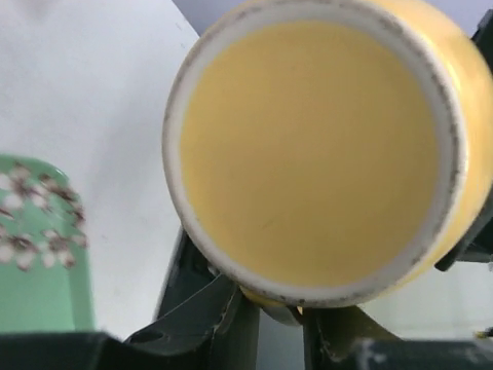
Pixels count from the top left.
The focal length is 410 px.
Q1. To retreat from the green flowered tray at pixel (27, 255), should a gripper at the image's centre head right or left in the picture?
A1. right

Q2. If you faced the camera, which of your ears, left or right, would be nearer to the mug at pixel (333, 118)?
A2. left

